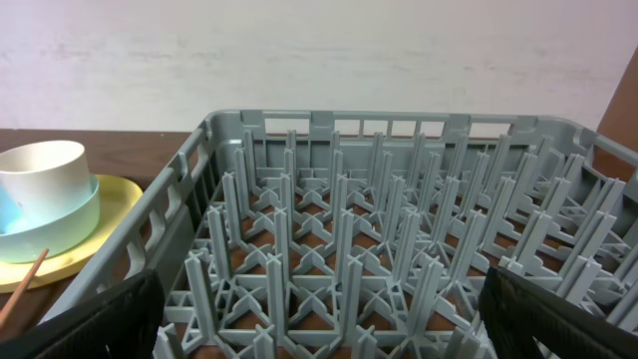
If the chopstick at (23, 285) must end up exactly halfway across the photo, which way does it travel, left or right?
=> right
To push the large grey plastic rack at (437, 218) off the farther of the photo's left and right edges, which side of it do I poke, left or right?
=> right
